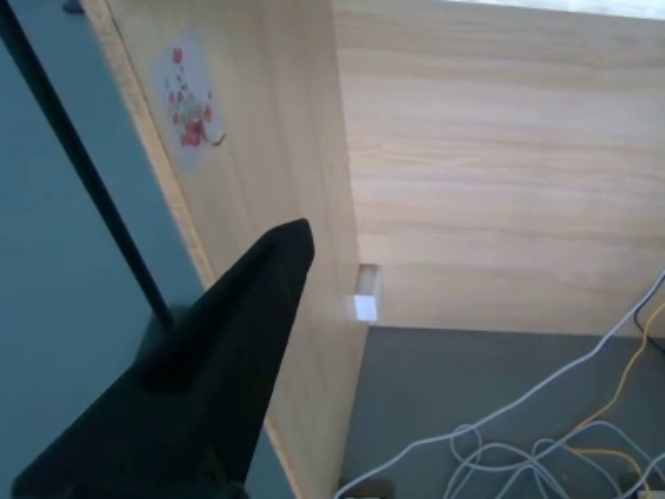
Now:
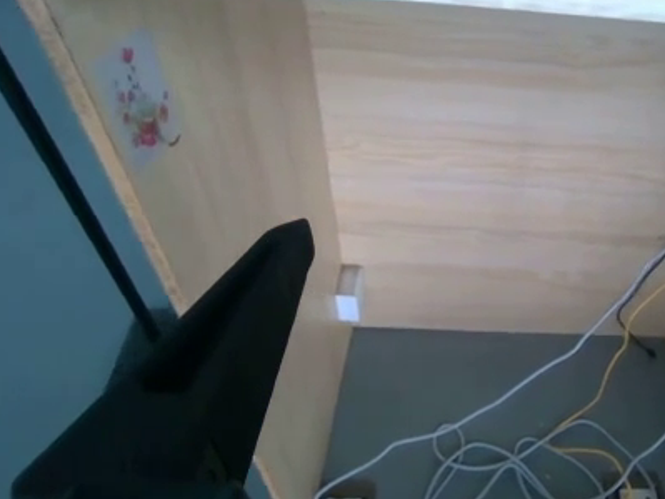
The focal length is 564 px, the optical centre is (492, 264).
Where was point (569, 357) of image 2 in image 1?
[588, 359]
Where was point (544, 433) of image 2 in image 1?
[561, 434]
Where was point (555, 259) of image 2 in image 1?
[574, 260]
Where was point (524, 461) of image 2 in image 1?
[541, 462]
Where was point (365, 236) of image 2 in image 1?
[384, 236]
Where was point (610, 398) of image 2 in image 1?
[627, 399]
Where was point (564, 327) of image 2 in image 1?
[582, 329]
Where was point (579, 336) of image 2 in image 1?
[598, 337]
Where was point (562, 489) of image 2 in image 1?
[580, 490]
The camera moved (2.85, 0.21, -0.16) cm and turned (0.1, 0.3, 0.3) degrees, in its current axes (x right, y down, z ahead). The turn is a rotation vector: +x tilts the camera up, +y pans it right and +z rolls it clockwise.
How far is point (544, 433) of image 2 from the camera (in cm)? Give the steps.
Same point in image 1: (561, 434)
Lens distortion: small
Without the rotation = (561, 434) rotated by (-0.1, -0.3, -0.3) degrees = (559, 435)
Disparity in x = 559 - 544 = 15 px
Pixels from centre = 559 - 492 = 67 px
Depth = (focal length × move right - pixels from centre × move ahead) / disparity = (564 × 2.85 - 67 × (-0.16)) / 15 = (1607.4 - (-10.72)) / 15 = 1618.12 / 15 = 107.9 cm
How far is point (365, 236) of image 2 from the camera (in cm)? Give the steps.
Same point in image 1: (384, 236)
Lens distortion: small
Without the rotation = (384, 236) rotated by (-0.1, -0.3, -0.3) degrees = (381, 238)
Disparity in x = 381 - 365 = 16 px
Pixels from centre = 381 - 492 = -111 px
Depth = (focal length × move right - pixels from centre × move ahead) / disparity = (564 × 2.85 - (-111) × (-0.16)) / 16 = (1607.4 - 17.76) / 16 = 1589.64 / 16 = 99.4 cm
